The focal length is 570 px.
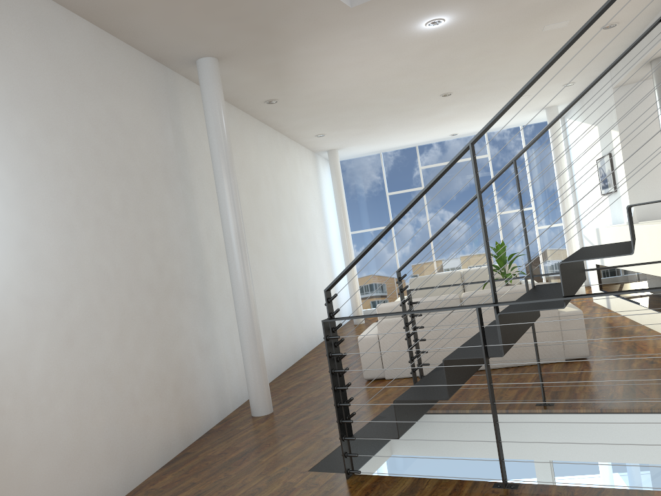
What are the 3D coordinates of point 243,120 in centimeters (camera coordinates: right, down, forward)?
(-79, -129, 517)

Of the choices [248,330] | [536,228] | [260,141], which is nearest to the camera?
[248,330]

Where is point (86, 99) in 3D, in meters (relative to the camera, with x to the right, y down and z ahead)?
(-1.24, -0.83, 2.91)

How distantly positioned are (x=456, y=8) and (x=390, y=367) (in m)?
2.50

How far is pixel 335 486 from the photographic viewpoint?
246cm

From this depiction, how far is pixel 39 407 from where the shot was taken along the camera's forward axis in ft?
7.51

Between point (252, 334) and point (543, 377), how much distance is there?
191 centimetres

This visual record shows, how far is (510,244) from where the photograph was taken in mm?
8351

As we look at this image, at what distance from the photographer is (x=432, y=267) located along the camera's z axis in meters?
8.60

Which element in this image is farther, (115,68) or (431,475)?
(431,475)

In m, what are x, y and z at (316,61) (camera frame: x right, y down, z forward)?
(-0.10, -1.47, 4.18)

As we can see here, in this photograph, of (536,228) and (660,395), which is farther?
(536,228)

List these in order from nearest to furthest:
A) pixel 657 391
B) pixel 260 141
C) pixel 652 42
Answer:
pixel 657 391
pixel 652 42
pixel 260 141

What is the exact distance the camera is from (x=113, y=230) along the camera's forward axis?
2970 millimetres

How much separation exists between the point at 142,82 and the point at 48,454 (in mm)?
2218

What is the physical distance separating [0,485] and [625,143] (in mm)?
5850

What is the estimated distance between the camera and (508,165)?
9.76ft

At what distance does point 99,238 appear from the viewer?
9.31 feet

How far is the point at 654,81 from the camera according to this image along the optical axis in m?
4.86

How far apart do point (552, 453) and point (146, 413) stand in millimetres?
2160

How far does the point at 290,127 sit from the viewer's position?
612cm

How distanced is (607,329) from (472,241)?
371cm

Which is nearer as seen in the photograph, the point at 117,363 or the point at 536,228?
the point at 117,363
